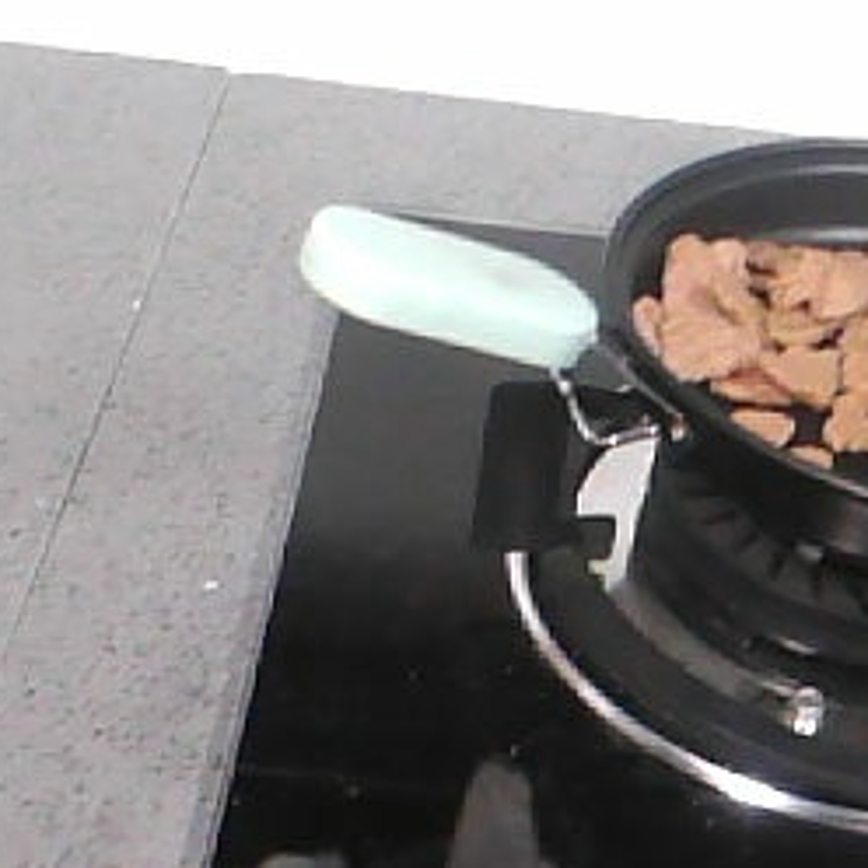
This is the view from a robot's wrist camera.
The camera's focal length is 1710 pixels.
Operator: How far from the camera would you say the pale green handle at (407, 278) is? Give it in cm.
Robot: around 33.0 cm
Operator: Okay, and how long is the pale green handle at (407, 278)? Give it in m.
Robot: around 0.062 m
